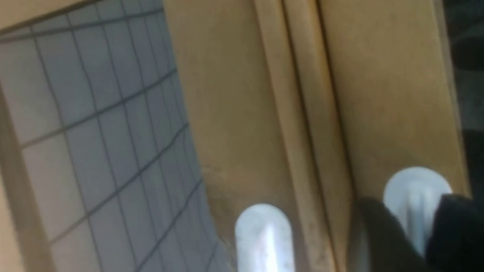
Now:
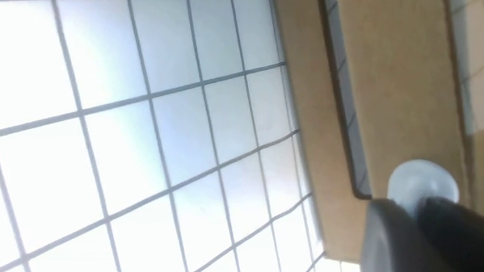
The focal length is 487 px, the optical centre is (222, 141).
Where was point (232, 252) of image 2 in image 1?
out of view
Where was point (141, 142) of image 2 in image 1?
out of view
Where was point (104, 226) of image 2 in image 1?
out of view
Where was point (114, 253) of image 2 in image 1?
out of view
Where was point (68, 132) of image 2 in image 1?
out of view
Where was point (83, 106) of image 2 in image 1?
out of view
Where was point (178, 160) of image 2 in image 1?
out of view
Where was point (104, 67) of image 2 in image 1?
out of view
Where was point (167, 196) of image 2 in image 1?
out of view
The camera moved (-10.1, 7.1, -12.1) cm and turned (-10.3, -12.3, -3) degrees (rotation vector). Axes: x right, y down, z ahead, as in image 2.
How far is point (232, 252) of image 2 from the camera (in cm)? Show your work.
Match in image 1: out of view, so can't triangulate
Depth ≈ 28.9 cm
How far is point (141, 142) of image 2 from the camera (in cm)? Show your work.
Match in image 1: out of view, so can't triangulate
Depth ≈ 23.9 cm
